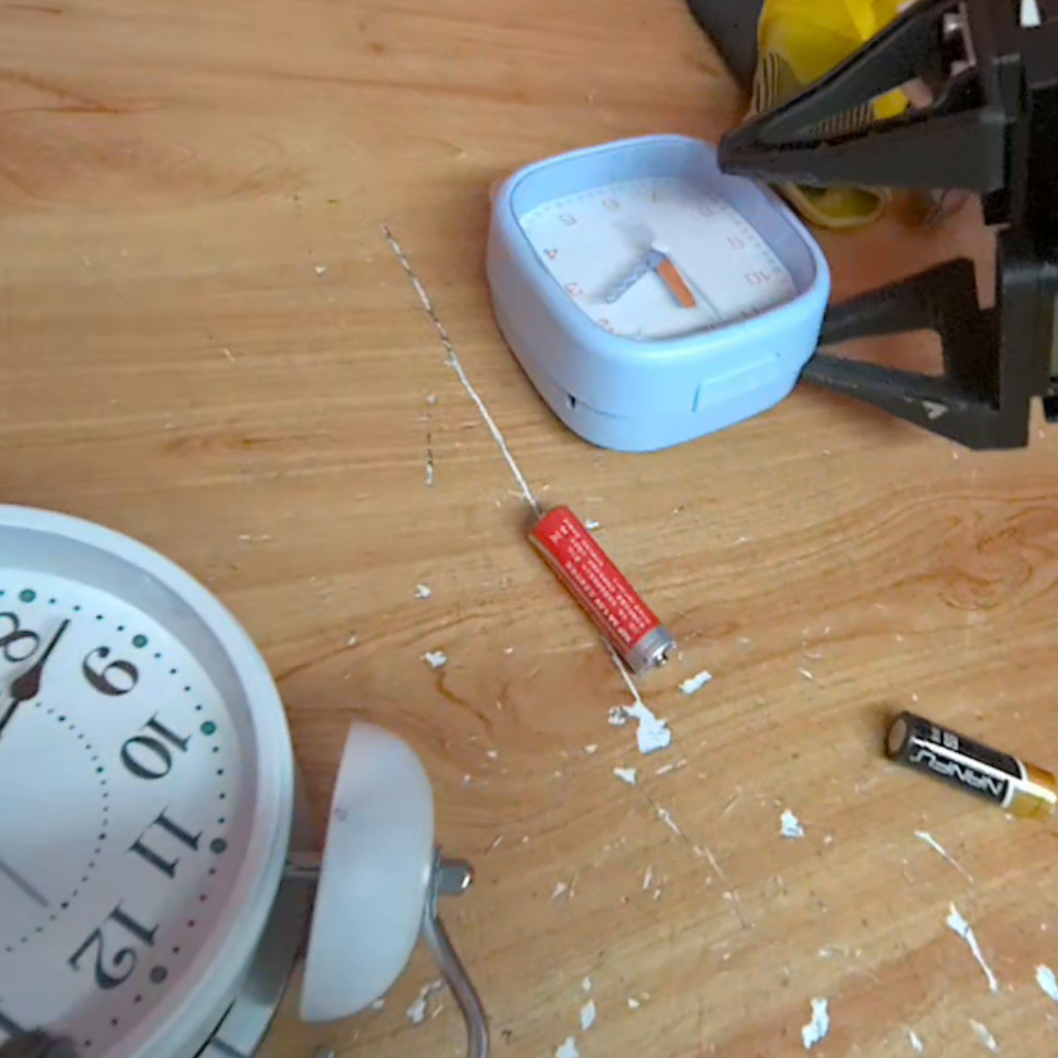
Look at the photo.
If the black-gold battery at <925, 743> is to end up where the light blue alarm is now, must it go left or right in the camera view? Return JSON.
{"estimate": "left"}

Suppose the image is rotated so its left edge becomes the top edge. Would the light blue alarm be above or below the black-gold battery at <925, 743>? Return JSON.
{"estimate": "above"}

